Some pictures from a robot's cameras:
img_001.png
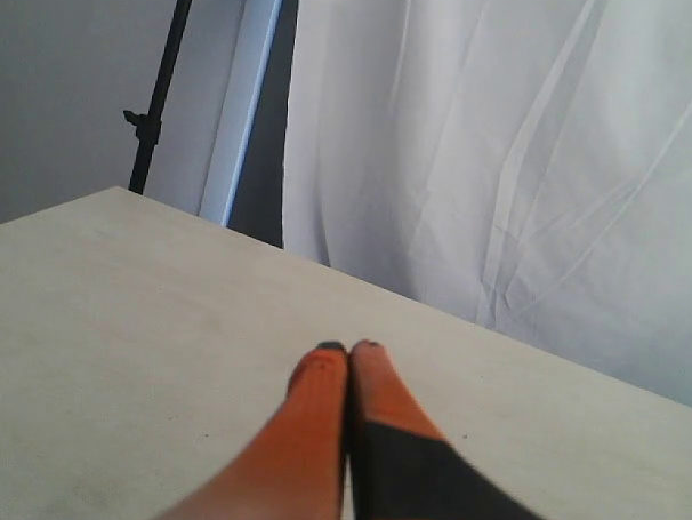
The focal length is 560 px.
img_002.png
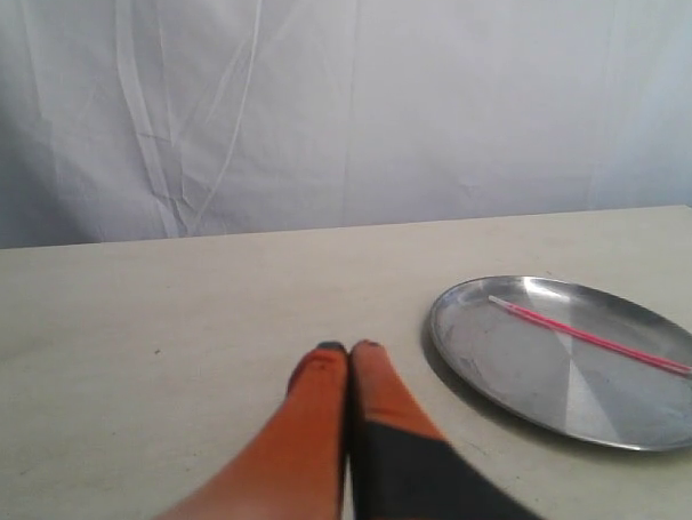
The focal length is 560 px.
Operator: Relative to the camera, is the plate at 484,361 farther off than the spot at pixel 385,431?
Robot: yes
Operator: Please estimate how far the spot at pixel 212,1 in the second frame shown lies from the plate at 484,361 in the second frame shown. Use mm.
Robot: roughly 542 mm
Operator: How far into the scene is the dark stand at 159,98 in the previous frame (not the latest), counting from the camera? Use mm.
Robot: 831 mm, roughly.
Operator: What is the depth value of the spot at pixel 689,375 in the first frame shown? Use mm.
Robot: The depth is 817 mm.
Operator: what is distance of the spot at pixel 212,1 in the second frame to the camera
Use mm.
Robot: Depth: 699 mm.
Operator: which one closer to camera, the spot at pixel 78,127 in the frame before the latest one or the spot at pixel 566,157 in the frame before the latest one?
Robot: The spot at pixel 566,157 in the frame before the latest one is the nearer one.
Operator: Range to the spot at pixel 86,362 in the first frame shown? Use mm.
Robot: Estimated at 438 mm.
